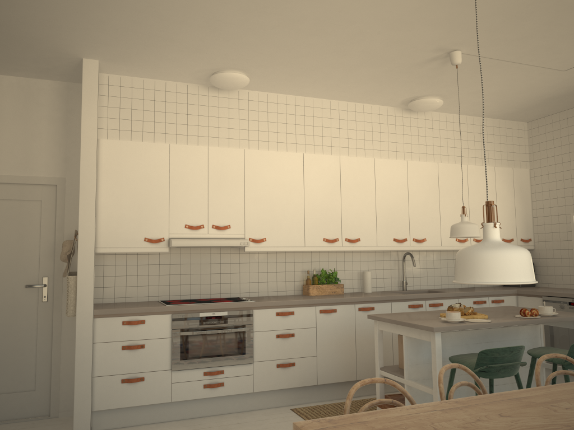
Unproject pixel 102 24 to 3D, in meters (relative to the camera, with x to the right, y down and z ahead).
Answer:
(-1.25, -1.27, 3.37)

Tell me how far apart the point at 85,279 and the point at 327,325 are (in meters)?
2.12

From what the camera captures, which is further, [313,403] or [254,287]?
[254,287]

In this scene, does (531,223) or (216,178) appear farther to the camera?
(531,223)

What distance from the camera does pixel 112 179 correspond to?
165 inches

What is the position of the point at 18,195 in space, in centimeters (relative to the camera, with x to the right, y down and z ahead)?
(-229, -13, 424)

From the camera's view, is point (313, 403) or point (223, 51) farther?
point (313, 403)

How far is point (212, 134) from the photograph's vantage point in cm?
455

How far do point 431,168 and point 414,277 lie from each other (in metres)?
1.24

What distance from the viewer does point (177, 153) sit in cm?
441

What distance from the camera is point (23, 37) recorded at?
11.6ft

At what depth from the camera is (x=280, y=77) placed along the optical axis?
173 inches

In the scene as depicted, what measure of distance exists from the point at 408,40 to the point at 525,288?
3.39 meters

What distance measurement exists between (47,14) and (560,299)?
16.5ft

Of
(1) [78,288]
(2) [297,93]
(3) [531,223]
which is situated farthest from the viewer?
(3) [531,223]

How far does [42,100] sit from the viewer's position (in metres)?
4.35

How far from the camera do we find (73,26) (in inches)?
133

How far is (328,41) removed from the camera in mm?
3685

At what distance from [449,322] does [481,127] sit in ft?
10.5

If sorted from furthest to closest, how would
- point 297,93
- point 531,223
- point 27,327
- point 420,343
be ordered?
point 531,223
point 297,93
point 27,327
point 420,343

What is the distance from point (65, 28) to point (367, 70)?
2.37m

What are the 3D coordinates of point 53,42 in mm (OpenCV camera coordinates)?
(-1710, -1235, 3640)

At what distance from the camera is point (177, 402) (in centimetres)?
405
